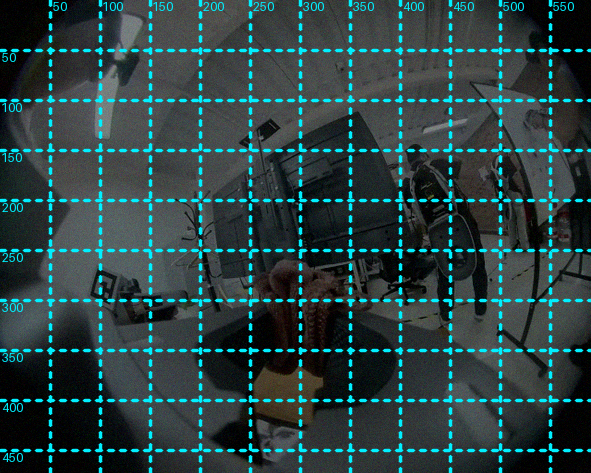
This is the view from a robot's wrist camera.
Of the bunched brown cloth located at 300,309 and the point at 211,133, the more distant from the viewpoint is the point at 211,133.
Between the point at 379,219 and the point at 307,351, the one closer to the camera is the point at 307,351.
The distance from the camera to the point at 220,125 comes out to one hundred forty-five centimetres.
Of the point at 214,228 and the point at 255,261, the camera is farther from the point at 214,228.
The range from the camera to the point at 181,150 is one hundred fifty-eight centimetres.
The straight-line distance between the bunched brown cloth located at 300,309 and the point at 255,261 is fifty-seven centimetres.
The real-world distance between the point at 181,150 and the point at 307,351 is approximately two hundred seventy-two centimetres.
